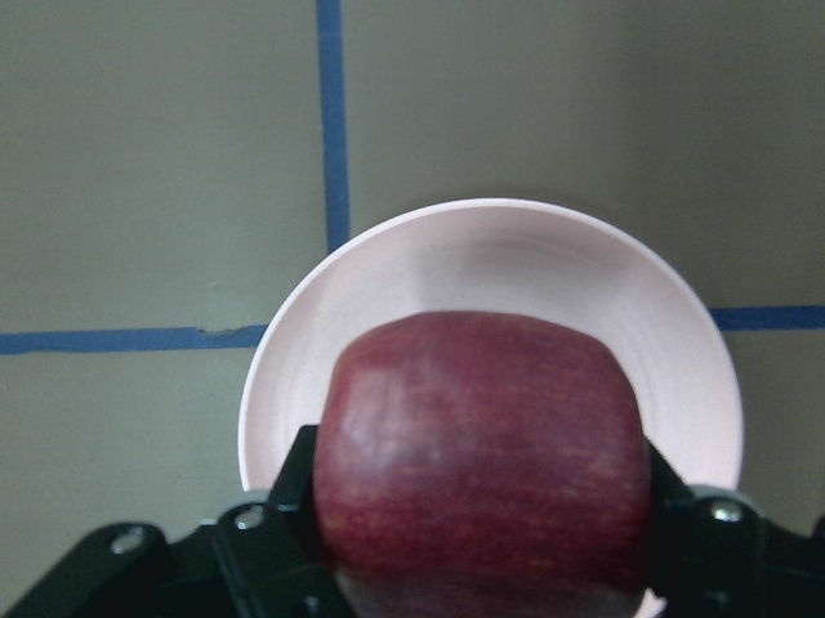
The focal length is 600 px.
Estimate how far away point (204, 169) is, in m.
0.254
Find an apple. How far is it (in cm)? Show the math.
Location: (482, 470)
Opposite edges: (315, 464), (647, 464)
Span in pixels = 647 − 315 = 332 px
Physical span ≈ 6.6 cm
Depth = focal length × physical span / span in pixels = 600 × 6.6 / 332 = 11.9 cm
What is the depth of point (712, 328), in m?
0.227
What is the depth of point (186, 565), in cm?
10.0
